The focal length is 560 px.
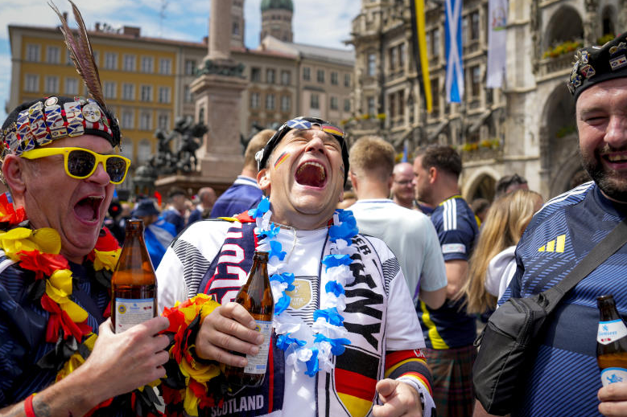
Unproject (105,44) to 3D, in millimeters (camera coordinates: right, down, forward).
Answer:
(-22030, -17432, 60038)

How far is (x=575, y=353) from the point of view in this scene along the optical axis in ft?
6.59

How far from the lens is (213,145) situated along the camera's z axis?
18221 millimetres

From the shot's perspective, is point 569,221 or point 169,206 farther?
point 169,206

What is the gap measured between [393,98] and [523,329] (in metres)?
40.4

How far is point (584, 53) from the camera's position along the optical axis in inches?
88.4

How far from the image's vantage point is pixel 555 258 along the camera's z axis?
222 cm

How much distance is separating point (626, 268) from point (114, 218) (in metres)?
8.25

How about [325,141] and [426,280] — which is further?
[426,280]

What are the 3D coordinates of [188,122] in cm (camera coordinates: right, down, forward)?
(-415, -287, 1871)

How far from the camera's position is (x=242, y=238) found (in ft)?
8.33

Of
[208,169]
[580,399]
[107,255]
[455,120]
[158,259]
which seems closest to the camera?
[580,399]

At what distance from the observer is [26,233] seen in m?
2.04

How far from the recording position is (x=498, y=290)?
3915mm

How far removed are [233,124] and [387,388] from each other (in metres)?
16.8

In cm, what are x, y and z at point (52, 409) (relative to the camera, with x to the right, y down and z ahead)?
(-81, 63, 175)

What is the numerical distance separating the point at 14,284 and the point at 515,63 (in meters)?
29.8

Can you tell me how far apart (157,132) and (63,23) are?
64.5 feet

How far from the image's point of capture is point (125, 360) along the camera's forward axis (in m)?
1.76

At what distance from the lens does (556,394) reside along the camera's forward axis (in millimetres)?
2031

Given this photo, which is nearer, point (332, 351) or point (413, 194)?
point (332, 351)

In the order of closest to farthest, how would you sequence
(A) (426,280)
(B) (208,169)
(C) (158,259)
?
(A) (426,280)
(C) (158,259)
(B) (208,169)

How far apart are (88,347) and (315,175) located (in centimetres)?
119
